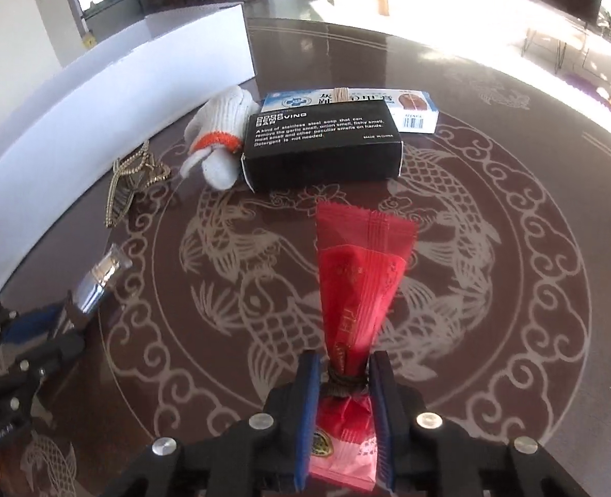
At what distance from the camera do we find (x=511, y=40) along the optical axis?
67.11 inches

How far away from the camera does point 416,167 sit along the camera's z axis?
8.68 inches

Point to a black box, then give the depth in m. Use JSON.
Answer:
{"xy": [323, 146], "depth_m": 0.193}

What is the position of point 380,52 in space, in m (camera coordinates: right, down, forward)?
(0.093, -0.269, 0.366)

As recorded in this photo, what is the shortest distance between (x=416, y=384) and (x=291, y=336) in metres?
0.068

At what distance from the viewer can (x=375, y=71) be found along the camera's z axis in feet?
1.073

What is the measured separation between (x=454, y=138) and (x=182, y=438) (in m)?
0.291

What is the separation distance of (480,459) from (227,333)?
5.46 inches

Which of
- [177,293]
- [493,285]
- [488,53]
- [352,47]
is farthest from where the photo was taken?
[488,53]

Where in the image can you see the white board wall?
(78, 126)

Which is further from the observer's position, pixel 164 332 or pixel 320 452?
pixel 164 332

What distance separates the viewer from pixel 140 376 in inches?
6.19

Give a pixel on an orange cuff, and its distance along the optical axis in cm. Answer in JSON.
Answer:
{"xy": [218, 146], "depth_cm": 20.5}

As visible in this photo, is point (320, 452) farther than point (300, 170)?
No

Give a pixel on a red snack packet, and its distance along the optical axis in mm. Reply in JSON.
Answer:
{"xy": [359, 276], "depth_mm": 110}

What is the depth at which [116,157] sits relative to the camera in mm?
281

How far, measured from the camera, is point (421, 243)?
0.182 m

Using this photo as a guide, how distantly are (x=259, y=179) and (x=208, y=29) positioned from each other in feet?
0.676

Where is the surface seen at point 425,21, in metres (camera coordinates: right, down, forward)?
(0.957, -2.018, 2.112)

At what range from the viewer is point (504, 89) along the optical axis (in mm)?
296

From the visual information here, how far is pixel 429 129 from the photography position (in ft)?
0.780
